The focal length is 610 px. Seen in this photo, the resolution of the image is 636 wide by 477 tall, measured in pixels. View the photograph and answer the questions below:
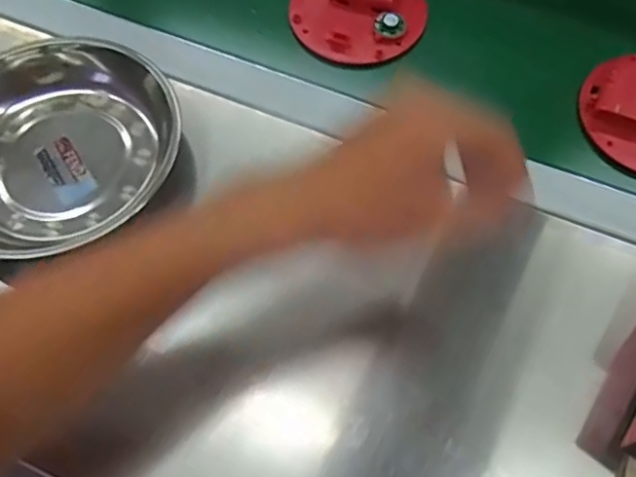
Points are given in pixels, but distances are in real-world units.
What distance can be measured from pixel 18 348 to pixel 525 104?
58.3cm

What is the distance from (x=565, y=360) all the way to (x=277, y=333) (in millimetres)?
288

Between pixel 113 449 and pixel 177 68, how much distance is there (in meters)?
0.646

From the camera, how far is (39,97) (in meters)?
0.503

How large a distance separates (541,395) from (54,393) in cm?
44.9

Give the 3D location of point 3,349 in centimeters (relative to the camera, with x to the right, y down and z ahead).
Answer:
(-14.2, 5.0, 29.0)

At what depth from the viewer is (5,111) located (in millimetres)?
494

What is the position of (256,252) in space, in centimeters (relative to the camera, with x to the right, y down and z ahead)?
(-3.1, 0.7, 31.4)

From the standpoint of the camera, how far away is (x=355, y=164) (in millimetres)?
300

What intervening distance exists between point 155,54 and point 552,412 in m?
0.722

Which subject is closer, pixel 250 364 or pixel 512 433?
pixel 250 364

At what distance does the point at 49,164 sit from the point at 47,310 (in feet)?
0.732

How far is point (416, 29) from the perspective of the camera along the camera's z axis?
21.01 inches

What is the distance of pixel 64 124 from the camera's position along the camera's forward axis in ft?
1.670

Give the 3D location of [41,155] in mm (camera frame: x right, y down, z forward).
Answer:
(-215, -66, 489)

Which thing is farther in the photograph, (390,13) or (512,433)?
(512,433)

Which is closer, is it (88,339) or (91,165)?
(88,339)

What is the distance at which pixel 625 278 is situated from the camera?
1.811ft

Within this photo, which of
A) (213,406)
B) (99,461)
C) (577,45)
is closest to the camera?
(99,461)

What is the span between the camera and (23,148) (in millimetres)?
509

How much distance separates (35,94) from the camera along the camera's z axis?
500 millimetres

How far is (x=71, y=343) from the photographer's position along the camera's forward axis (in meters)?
0.304

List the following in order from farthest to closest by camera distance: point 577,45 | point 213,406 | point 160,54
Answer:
1. point 160,54
2. point 577,45
3. point 213,406
